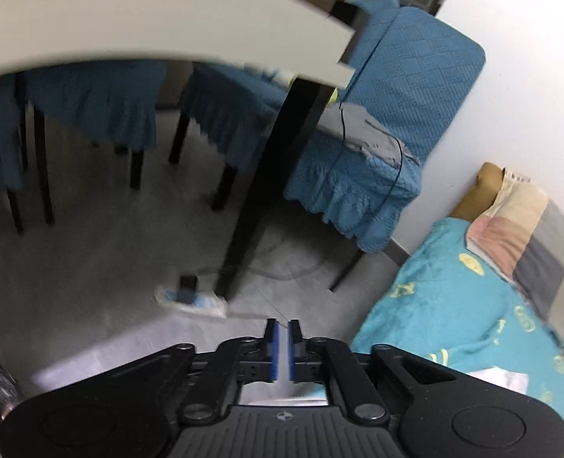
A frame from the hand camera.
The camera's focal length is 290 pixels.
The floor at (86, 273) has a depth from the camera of 603 millimeters.
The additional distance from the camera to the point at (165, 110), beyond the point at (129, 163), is 230 millimeters.
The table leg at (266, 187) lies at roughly 518 millimeters from the camera.
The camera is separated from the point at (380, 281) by 1020 millimeters.
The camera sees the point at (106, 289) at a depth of 599 millimeters.
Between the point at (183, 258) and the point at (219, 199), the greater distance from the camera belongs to the point at (219, 199).
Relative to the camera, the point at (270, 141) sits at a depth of 471 millimeters.
